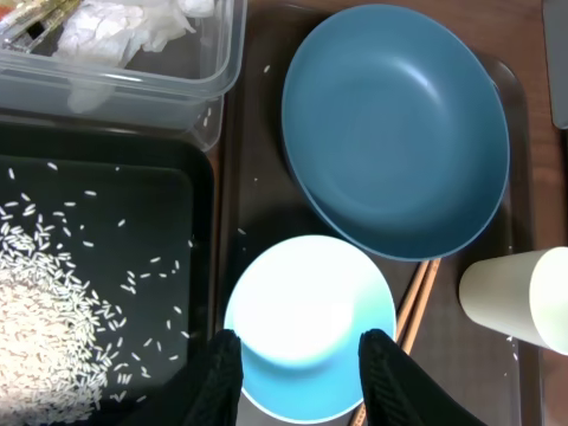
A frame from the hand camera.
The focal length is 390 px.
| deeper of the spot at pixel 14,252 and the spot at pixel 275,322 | spot at pixel 275,322 |
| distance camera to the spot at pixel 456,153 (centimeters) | 34 |
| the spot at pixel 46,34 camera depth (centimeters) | 25 |
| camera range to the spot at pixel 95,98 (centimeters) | 23 |
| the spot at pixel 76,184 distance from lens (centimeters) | 26 |
